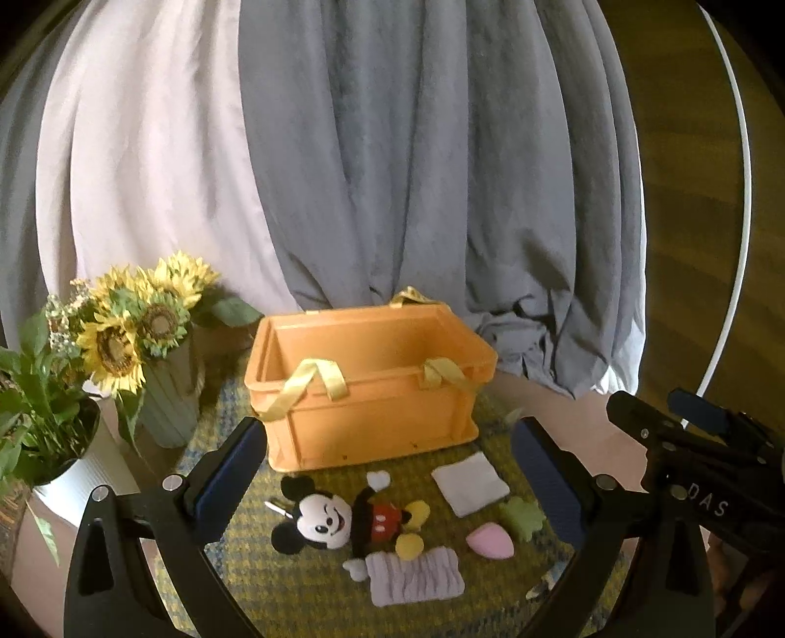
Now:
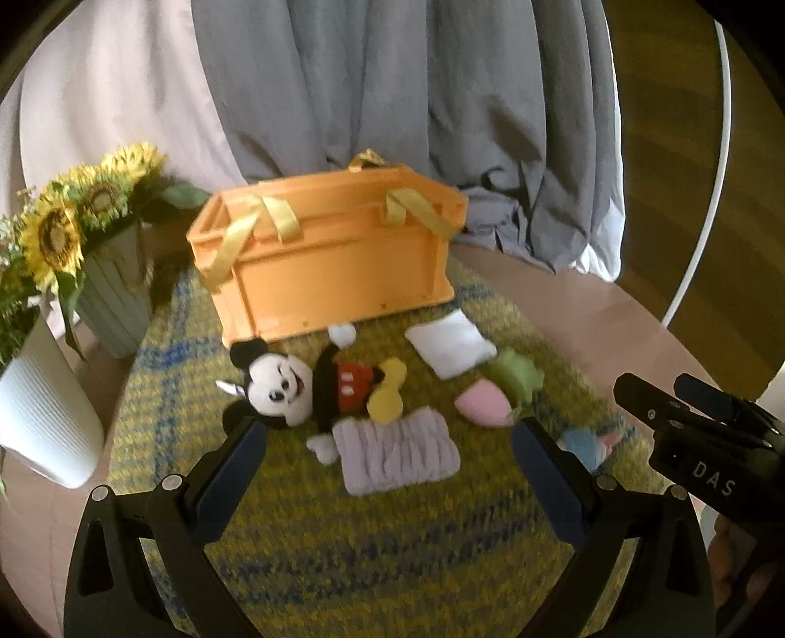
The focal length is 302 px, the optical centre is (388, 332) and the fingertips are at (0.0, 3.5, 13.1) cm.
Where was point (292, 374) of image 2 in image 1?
[336, 513]
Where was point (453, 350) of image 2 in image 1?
[470, 491]
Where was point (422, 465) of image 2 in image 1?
[433, 591]
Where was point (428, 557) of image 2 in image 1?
out of view
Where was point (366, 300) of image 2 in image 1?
[400, 442]
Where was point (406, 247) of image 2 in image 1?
[439, 401]
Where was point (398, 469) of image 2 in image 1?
[414, 593]
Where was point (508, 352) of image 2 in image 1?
[515, 501]
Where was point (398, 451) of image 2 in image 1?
[416, 580]
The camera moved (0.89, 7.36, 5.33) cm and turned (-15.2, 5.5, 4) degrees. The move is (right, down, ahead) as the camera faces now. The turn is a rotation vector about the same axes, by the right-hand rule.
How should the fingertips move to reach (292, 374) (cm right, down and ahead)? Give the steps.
Match in image 1: (336, 513)
Lens distortion: too large to triangulate
Depth by eye ≈ 22.7 cm
Right of the camera ≈ -7.5 cm
Down from the camera ≈ 3.2 cm
From the fingertips = (right, down, depth) − fingertips = (-7.5, 3.2, 22.7) − (0.0, 3.5, 13.1) = (-7.5, -0.3, 9.6) cm
Would closing now pinch that exact spot? no
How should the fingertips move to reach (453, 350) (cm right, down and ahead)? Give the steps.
Match in image 1: (470, 491)
Lens distortion: too large to triangulate
Depth by eye ≈ 30.9 cm
Right of the camera = (x − centre x) × depth ÷ focal length = (453 − 388) × 30.9 ÷ 302 = 6.7 cm
Down from the camera = (y − centre y) × depth ÷ focal length = (350 − 332) × 30.9 ÷ 302 = 1.8 cm
From the fingertips = (right, down, depth) − fingertips = (6.7, 1.8, 30.9) − (0.0, 3.5, 13.1) = (6.7, -1.7, 17.8) cm
Would closing now pinch that exact spot? no
